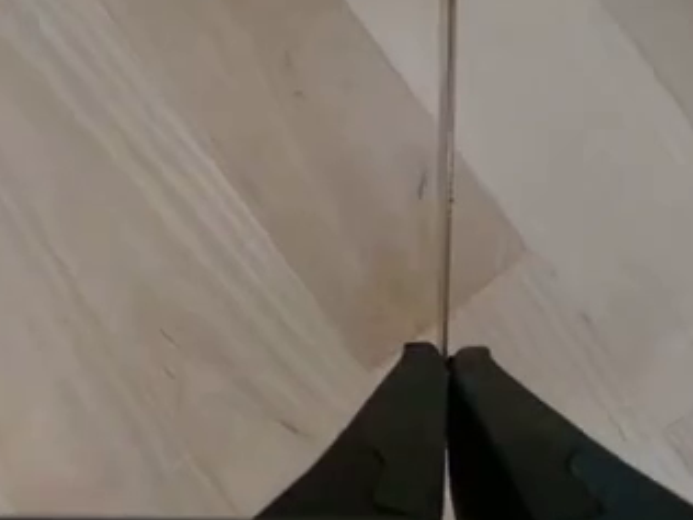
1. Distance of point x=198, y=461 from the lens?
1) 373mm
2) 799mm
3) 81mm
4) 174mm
4
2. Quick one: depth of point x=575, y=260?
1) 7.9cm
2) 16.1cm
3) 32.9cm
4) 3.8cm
2
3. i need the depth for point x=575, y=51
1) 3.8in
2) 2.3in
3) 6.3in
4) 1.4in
3
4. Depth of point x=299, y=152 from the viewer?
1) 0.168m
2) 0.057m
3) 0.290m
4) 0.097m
1
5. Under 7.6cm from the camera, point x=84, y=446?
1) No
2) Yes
1
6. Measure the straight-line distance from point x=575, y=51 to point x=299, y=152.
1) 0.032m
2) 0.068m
2
